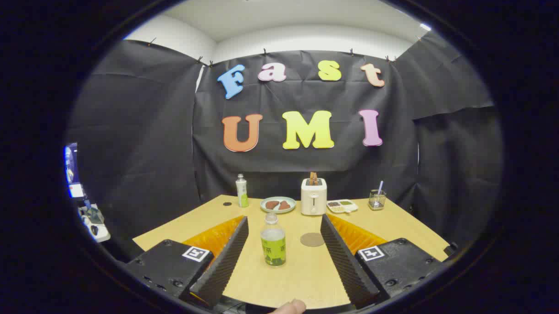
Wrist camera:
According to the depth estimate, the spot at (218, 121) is 1.06 m from the camera.
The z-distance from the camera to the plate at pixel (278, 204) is 0.79 m.
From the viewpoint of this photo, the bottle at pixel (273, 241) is 0.29 m away.
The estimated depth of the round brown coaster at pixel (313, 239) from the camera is 0.42 m.
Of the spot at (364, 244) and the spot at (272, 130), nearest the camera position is the spot at (364, 244).
